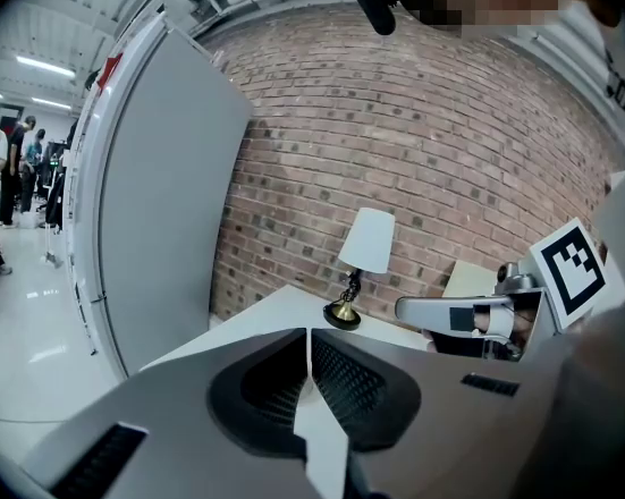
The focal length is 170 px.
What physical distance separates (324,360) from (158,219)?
65.4 cm

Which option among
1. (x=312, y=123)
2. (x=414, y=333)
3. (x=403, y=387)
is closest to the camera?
(x=403, y=387)

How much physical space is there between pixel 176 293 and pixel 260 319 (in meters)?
0.45

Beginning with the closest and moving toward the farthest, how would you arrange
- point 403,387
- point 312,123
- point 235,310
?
point 403,387, point 312,123, point 235,310

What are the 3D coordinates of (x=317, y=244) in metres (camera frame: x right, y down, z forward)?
(0.018, -0.020, 0.687)

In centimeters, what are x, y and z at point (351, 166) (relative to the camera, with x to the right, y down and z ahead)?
(14.8, -32.2, 61.3)

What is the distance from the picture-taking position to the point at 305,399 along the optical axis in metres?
0.26

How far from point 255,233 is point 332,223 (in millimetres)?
357

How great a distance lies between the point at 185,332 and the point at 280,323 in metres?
0.62

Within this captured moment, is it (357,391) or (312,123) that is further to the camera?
(312,123)

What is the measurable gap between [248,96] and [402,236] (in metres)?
1.04

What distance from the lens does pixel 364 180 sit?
23.85 inches

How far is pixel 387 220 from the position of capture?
0.46 metres

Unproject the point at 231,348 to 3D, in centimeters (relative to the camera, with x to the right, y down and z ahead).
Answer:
(-4.1, 5.1, 7.8)

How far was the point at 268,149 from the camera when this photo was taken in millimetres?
707

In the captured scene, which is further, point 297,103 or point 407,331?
point 297,103

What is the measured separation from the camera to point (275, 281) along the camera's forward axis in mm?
763

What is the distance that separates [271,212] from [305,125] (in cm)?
41.5

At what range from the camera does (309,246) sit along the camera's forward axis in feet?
2.29

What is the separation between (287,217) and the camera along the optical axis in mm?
712

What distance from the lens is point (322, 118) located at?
2.038 feet

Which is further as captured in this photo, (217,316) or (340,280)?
(217,316)

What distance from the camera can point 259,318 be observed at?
0.46m
